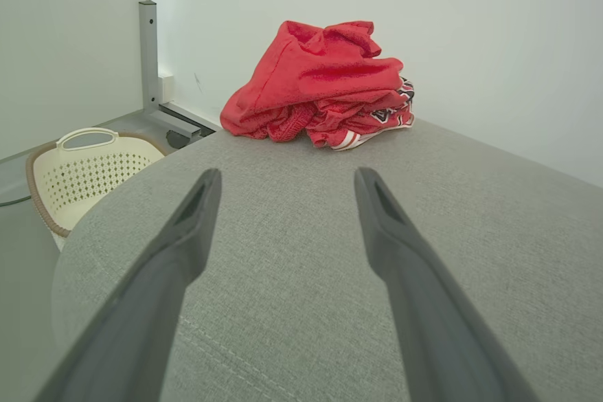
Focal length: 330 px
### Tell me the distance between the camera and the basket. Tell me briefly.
Its depth is about 30.6 inches.

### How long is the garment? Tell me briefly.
8.2 inches or so.

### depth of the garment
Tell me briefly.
Maybe 14.0 inches.

